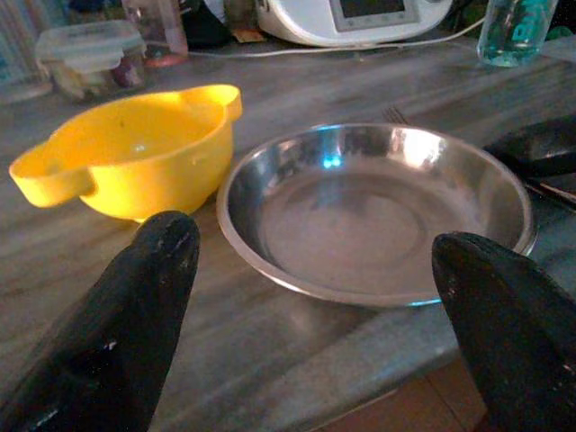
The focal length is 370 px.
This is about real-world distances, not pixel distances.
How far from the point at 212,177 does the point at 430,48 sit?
1.420 ft

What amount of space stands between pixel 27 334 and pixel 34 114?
327 mm

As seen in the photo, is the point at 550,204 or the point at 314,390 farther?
the point at 550,204

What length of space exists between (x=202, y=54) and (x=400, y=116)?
343mm

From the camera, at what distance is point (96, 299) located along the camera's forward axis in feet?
0.21

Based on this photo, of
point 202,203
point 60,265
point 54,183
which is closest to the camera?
point 54,183

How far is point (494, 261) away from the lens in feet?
0.25

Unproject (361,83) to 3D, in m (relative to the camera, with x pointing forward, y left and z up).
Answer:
(0.410, -0.080, 0.148)

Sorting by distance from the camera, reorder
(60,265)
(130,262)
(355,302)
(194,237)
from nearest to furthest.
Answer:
(130,262) < (194,237) < (355,302) < (60,265)

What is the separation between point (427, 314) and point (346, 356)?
0.04m

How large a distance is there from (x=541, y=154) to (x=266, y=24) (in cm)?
46.2

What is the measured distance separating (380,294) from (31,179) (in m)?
0.17

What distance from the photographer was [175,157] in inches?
7.24

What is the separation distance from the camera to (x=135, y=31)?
42.1 centimetres

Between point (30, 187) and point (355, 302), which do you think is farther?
point (30, 187)

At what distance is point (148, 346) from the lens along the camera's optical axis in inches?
2.76

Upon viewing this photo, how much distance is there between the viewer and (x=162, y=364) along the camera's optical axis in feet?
0.26

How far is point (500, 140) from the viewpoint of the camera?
9.60 inches

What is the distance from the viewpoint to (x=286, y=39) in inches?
20.50

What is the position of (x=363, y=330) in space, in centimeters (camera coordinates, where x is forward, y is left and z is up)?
(15.7, -3.1, -5.0)

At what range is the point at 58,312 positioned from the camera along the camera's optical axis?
17.7 cm

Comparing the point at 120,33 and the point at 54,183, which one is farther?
the point at 120,33

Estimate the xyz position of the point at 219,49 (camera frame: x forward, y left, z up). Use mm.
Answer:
(564, 109, 255)
